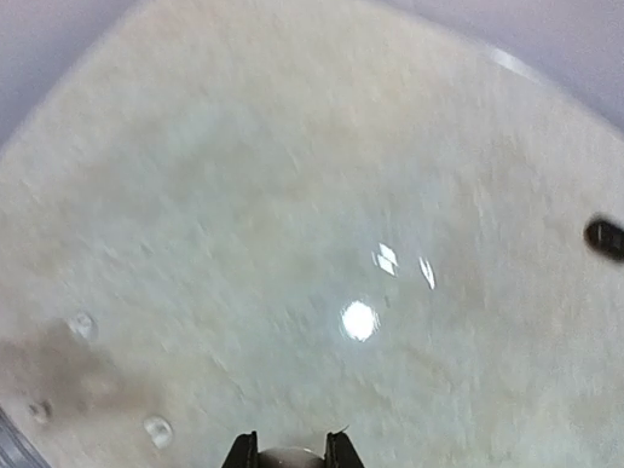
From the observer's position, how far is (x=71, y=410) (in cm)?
34.9

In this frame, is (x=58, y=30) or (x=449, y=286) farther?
(x=58, y=30)

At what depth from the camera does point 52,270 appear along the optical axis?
0.404 meters

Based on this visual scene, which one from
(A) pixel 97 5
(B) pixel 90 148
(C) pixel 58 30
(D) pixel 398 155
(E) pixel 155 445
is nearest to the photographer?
(E) pixel 155 445

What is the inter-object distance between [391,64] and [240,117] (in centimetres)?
19.2

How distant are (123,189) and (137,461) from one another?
29.3 cm

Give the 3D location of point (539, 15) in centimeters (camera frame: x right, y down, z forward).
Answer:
(28.3, -26.6, 40.4)

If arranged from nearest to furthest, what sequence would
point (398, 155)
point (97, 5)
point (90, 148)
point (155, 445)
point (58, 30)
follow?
point (155, 445) < point (398, 155) < point (90, 148) < point (58, 30) < point (97, 5)

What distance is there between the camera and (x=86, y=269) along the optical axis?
0.401 m

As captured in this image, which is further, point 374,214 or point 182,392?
point 374,214

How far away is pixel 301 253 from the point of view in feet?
1.285

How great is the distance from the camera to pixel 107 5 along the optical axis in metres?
0.542

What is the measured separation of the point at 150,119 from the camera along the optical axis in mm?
461

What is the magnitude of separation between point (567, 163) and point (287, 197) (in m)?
0.321

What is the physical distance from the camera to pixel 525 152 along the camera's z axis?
414mm

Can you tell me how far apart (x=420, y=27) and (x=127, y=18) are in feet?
1.431

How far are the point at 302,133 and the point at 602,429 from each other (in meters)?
0.445

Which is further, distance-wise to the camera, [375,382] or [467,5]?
[467,5]

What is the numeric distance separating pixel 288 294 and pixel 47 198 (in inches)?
12.78

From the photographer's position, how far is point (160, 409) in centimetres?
34.8

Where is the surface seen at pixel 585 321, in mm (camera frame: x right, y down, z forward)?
(278, 86, 348)

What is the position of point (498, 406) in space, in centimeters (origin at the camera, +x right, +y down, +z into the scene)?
(17.3, 15.7, 33.0)

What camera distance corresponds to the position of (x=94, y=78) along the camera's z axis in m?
0.498
